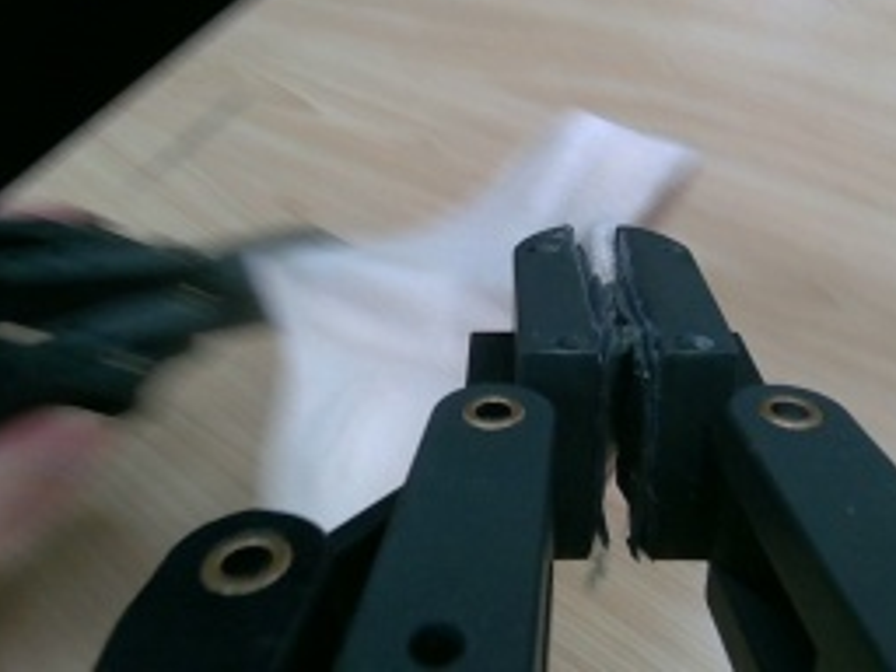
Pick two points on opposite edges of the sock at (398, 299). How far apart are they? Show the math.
Physical span ≈ 19.1 cm
Edges: (270, 433), (578, 113)
Span in the image = √((578 − 270)² + (433 − 113)²) = 444 px
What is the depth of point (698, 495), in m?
0.077
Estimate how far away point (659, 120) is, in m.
0.341
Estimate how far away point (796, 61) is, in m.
0.346
